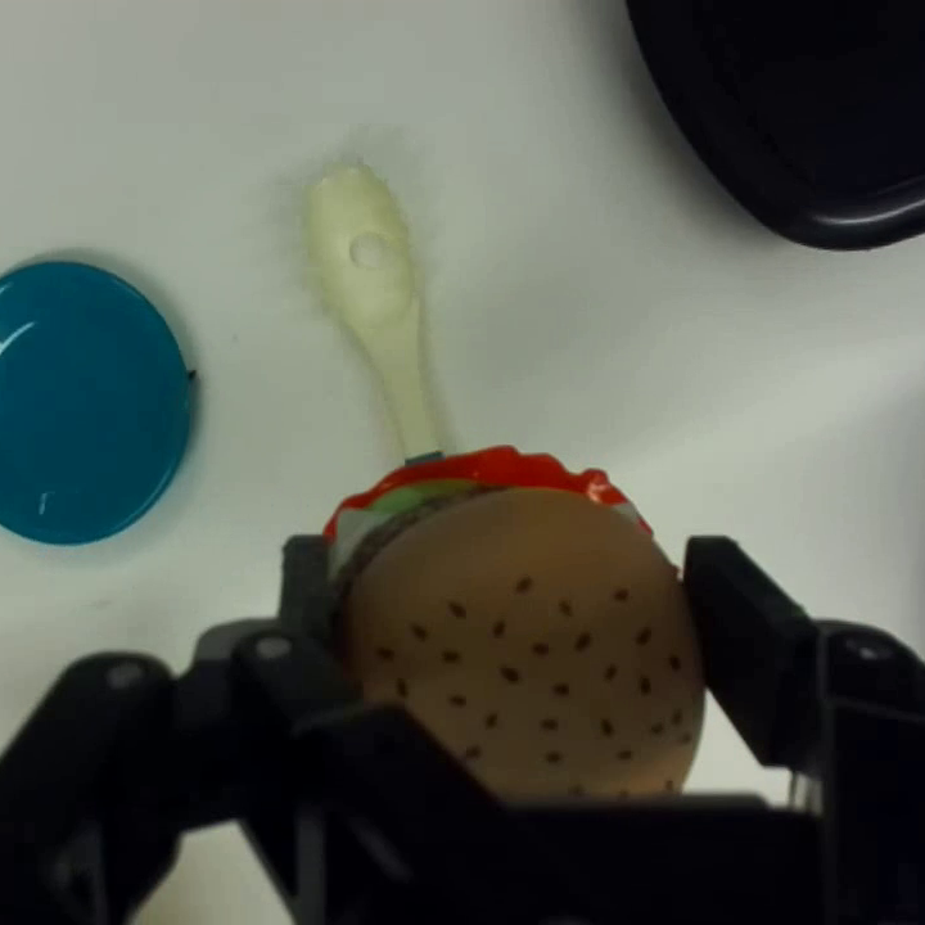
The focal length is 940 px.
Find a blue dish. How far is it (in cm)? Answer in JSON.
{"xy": [62, 383], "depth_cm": 33.4}
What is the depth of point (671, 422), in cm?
29.4
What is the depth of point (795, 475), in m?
0.287
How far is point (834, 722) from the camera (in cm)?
9.9
